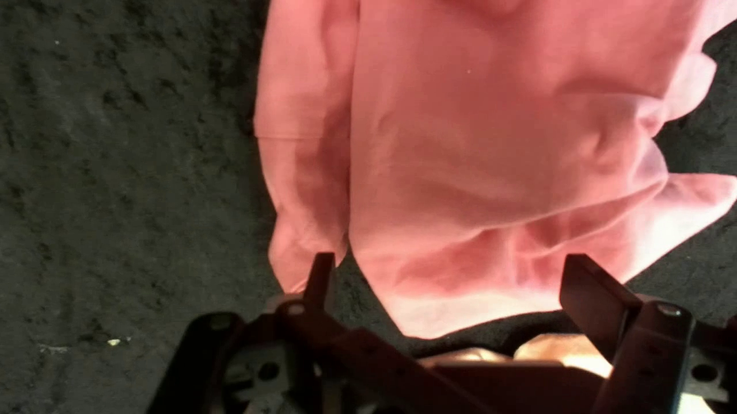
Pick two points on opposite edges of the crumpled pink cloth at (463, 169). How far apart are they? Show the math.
Physical size ≈ 15.4 cm
Endpoints: (262, 169), (667, 169)
Size in the image = 667 - 262 = 405 px
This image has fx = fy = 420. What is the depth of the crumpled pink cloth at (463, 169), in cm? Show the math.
Depth = focal length * physical size / size in the image = 420 * 15.4 / 405 = 16.0 cm
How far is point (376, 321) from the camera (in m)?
0.254
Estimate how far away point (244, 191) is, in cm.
21.1
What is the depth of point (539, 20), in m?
0.162
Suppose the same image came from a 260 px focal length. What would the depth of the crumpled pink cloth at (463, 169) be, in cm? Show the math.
Depth = focal length * physical size / size in the image = 260 * 15.4 / 405 = 9.9 cm
